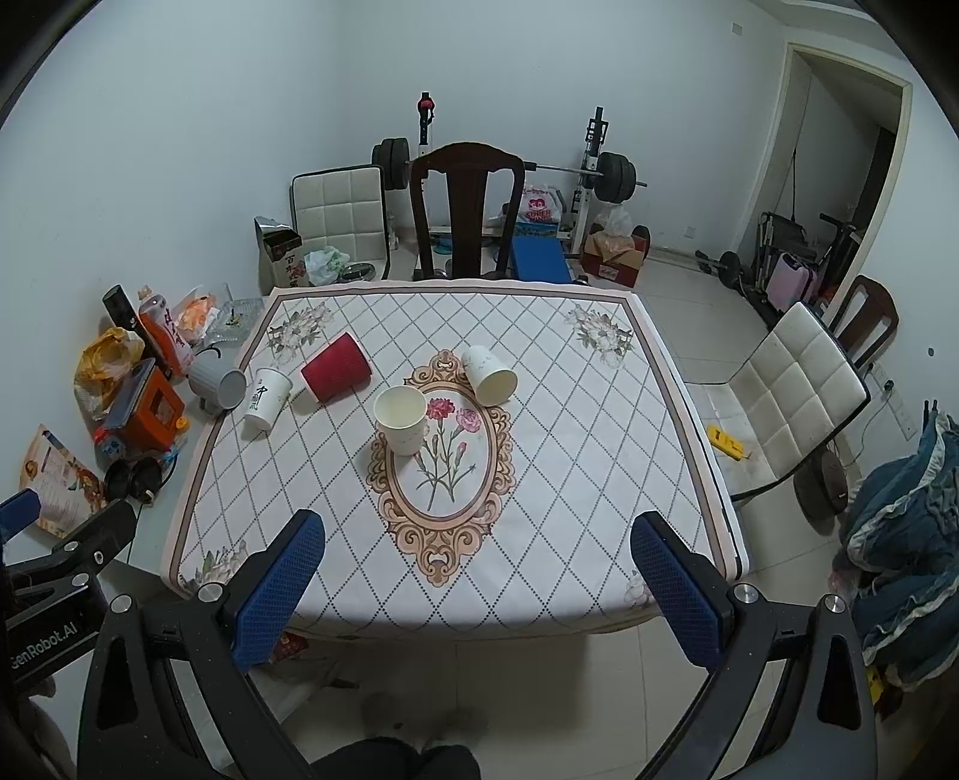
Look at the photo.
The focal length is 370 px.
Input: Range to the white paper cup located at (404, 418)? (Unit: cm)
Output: Roughly 49.5 cm.
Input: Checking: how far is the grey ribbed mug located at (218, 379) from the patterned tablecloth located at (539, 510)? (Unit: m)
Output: Roughly 0.581 m.
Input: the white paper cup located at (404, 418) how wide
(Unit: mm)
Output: Roughly 70 mm.
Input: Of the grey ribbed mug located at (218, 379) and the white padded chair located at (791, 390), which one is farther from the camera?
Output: The white padded chair.
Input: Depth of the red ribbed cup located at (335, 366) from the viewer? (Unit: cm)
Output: Roughly 57.8 cm.
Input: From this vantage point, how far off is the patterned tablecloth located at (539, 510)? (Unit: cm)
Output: Roughly 50.9 cm.
